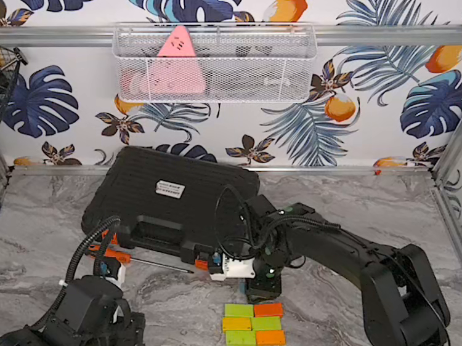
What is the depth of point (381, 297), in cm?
57.1
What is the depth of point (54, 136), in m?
1.20
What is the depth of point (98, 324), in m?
0.56
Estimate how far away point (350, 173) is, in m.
1.26
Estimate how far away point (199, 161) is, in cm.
123.0
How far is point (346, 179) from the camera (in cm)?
123.1
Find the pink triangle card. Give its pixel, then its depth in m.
(176, 63), 0.940 m
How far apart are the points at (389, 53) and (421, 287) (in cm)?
63.6
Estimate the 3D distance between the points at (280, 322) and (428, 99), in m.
0.65
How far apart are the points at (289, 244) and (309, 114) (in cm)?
51.4
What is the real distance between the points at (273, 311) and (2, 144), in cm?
82.8
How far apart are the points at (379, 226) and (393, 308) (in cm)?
60.6
